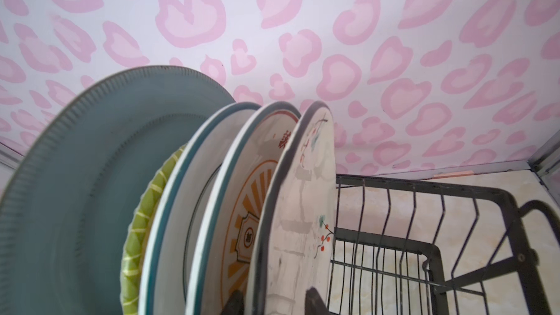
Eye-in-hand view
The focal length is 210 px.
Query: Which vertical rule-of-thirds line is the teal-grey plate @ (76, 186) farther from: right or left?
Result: Right.
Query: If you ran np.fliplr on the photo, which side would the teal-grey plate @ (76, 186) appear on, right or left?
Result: Right.
